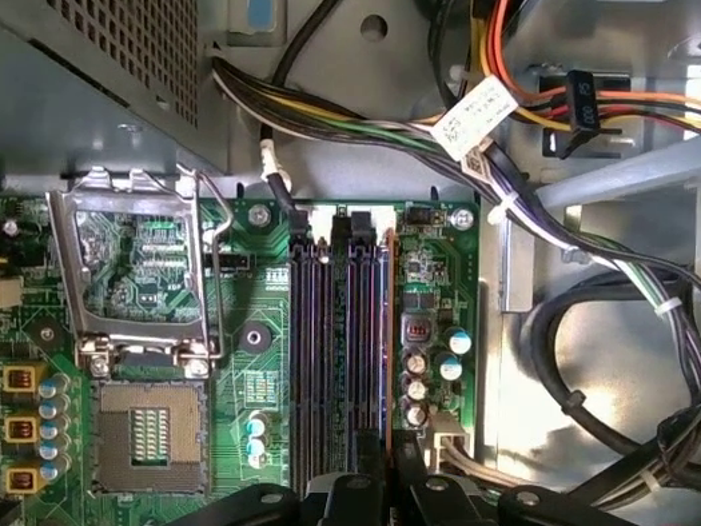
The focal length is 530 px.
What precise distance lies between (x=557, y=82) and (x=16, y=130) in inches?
6.58

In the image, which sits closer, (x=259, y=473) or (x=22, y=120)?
(x=22, y=120)

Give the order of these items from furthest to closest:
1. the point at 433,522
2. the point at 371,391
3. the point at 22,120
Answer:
1. the point at 371,391
2. the point at 22,120
3. the point at 433,522

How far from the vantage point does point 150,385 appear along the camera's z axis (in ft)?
0.616

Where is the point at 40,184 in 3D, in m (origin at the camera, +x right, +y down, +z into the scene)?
(-0.116, -0.029, 0.196)

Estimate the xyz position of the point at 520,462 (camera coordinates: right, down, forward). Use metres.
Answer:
(0.067, 0.079, 0.206)

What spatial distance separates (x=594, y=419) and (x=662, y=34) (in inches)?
4.89

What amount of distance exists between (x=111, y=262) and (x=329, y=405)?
9.3cm

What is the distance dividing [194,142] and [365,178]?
0.066m

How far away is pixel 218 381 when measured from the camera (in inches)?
7.51

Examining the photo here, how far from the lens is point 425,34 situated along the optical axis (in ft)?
0.654

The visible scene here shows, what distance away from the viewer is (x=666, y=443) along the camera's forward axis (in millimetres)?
134

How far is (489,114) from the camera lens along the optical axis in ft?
0.525

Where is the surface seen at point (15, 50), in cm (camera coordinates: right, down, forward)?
(-4.8, -3.0, 7.5)

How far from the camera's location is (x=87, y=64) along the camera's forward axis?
0.091 metres

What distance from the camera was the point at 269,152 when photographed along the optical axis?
0.608ft

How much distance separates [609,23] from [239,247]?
5.35 inches

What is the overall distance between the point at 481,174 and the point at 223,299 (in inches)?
3.88

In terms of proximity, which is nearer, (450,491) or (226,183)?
(450,491)

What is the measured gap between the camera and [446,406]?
19.2cm

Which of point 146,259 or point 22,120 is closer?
point 22,120

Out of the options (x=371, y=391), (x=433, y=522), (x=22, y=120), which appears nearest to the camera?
(x=433, y=522)

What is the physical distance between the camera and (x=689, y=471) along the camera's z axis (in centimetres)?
15.7
